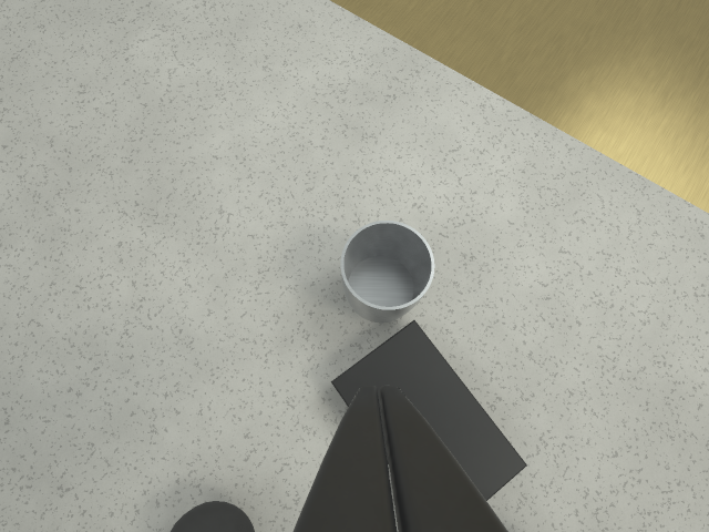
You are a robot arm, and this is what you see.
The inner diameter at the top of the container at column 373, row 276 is 41 millimeters.
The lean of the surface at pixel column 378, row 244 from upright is 3°.
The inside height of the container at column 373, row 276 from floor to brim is 44 millimeters.
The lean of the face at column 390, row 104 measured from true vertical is 90°.
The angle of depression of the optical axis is 73°.
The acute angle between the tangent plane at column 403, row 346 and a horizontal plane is 0°.
